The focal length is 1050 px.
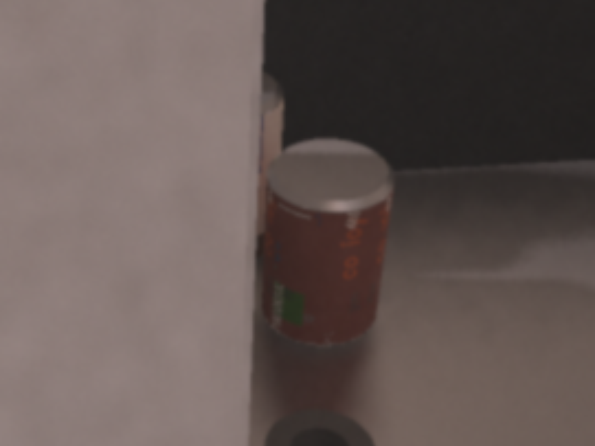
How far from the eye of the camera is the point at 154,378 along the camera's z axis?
1.288 feet

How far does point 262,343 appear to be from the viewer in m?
0.664

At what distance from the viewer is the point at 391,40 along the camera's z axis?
1.146 meters

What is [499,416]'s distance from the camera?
2.053ft

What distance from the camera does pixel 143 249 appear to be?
0.356m

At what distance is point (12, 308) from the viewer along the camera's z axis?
14.29 inches
